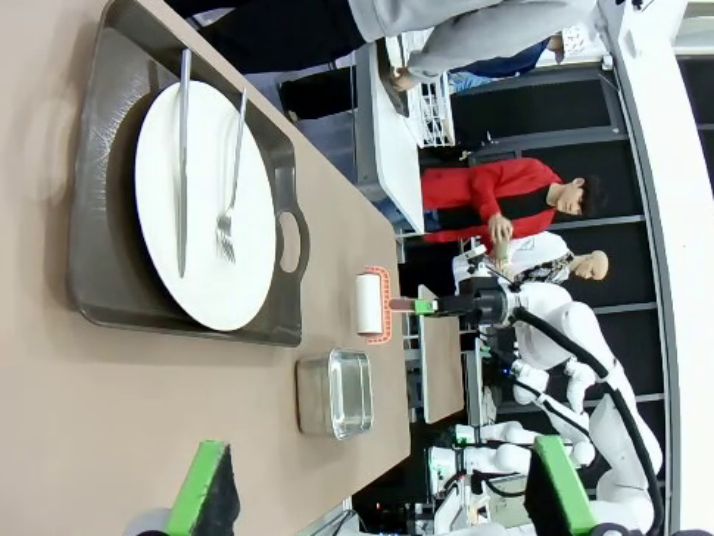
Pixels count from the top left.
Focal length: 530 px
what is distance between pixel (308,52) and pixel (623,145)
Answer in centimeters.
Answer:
392.8 centimetres
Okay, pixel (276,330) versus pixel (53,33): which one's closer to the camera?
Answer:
pixel (53,33)
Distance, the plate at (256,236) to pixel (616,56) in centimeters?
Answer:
480.9 centimetres
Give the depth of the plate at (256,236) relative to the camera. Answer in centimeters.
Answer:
61.1 centimetres
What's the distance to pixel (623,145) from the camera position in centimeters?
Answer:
422.9 centimetres
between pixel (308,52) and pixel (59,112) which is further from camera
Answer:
pixel (308,52)
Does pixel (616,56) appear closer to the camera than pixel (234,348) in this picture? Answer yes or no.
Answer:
no
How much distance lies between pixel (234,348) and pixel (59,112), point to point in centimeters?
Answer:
31.5 centimetres
